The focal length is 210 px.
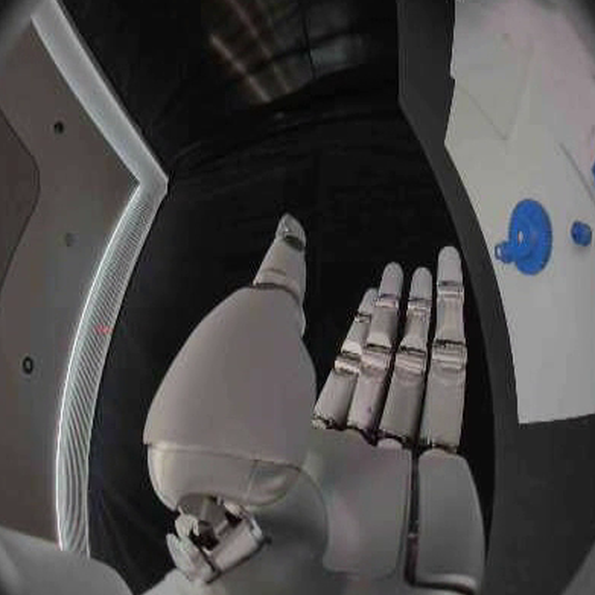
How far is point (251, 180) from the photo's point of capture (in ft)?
3.553

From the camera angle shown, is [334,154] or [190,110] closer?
[334,154]

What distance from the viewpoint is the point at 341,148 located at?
0.921 m

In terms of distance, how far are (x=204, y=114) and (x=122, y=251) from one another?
102.8 cm

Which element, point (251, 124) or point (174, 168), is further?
point (174, 168)

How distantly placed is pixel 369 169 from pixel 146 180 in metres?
1.726

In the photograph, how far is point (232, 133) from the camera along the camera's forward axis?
125.7 cm

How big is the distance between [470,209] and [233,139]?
4.785 feet

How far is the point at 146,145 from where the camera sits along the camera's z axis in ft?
4.304

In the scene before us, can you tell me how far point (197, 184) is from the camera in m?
1.334

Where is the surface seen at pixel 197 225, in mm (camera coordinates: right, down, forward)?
(-598, -346, 1141)

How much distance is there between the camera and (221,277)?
3.002 ft

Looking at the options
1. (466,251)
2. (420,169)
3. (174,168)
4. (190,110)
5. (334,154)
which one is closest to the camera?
(466,251)

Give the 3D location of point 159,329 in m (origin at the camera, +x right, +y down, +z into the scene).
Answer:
(-0.756, 0.132, 0.989)

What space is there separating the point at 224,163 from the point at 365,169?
95.8 centimetres

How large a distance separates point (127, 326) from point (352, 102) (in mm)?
1795

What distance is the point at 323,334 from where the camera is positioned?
2.179 feet

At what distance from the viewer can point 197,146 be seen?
1378 millimetres

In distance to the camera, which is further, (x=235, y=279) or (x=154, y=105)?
(x=154, y=105)

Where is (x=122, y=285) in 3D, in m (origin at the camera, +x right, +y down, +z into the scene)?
(-1.348, -0.091, 1.279)

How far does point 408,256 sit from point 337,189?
38.5 centimetres

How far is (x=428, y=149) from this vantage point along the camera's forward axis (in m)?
0.324

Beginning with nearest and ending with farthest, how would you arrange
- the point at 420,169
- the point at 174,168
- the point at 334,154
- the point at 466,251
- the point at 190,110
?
the point at 466,251, the point at 420,169, the point at 334,154, the point at 190,110, the point at 174,168
